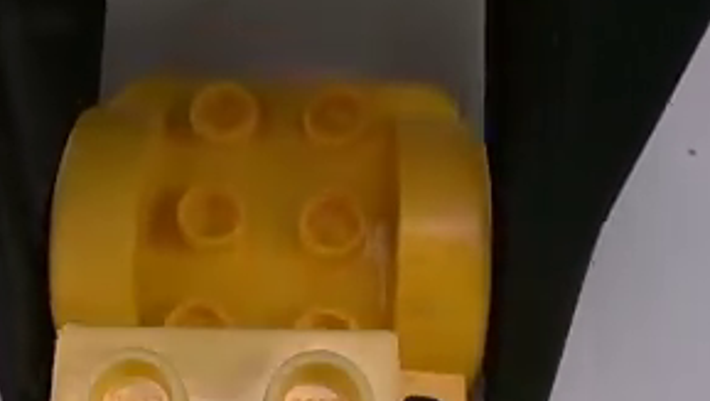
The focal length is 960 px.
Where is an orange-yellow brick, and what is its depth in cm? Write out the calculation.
Position in the image: (217, 202)
Endpoints: (57, 195), (488, 236)
Size in pixels = √((488 − 57)² + (236 − 195)²) = 433 px
Real size ≈ 5.4 cm
Distance from the camera = focal length × real size / size in pixels = 960 × 5.4 / 433 = 12.0 cm
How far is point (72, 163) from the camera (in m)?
0.127
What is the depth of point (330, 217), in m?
0.120
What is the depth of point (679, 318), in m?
0.142
